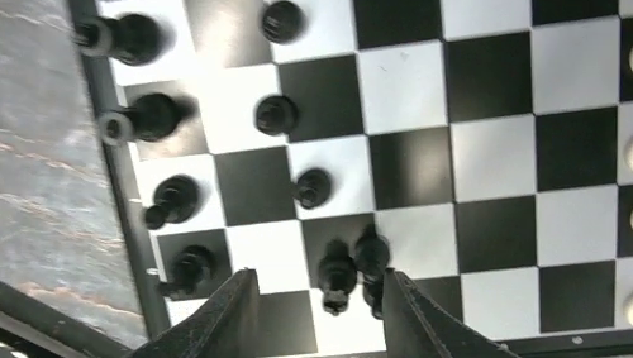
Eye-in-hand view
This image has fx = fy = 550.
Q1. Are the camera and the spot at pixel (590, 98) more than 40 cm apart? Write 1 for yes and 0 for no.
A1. 0

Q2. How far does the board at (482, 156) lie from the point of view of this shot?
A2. I'd say 22 cm.

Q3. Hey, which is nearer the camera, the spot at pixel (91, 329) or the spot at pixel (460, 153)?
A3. the spot at pixel (460, 153)

